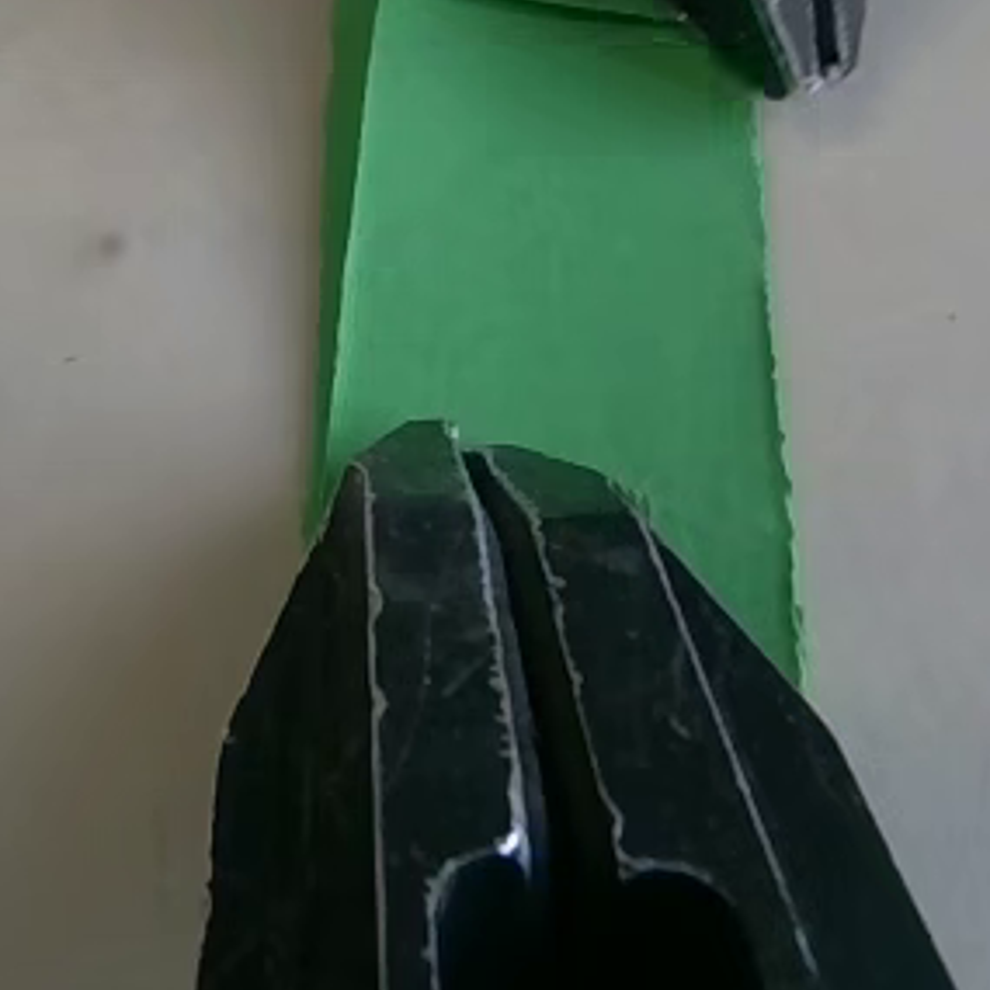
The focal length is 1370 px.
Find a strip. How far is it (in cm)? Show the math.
Location: (550, 206)
Endpoints: (328, 101), (759, 117)
Size in pixels = sqrt((759 - 328)^2 + (117 - 101)^2) = 431 px
True size ≈ 3.8 cm
Depth = focal length * true size / size in pixels = 1370 * 3.8 / 431 = 12.1 cm
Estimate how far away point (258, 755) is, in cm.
6.7
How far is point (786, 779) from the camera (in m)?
0.063
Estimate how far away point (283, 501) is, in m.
0.106
